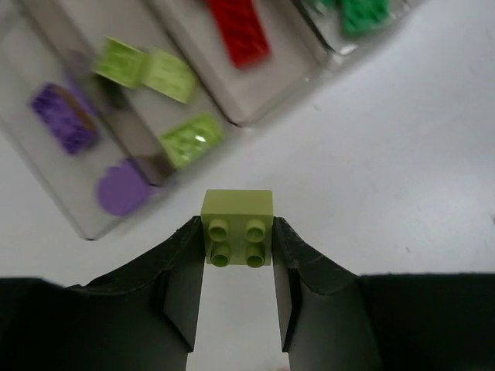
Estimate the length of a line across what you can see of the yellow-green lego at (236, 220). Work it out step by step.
Actual size ≈ 3.5 cm
Opposite edges: (236, 264), (237, 190)
Apparent size = √((237 - 236)² + (264 - 190)²) = 74 px
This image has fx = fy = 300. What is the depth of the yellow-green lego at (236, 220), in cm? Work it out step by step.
Distance = focal length · actual size / apparent size = 300 · 3.5 / 74 = 14.2 cm
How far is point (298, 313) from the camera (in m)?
0.07
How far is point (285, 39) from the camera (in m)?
0.25
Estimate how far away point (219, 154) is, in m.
0.28
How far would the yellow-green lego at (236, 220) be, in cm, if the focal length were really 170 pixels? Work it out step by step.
Distance = focal length · actual size / apparent size = 170 · 3.5 / 74 = 8.0 cm
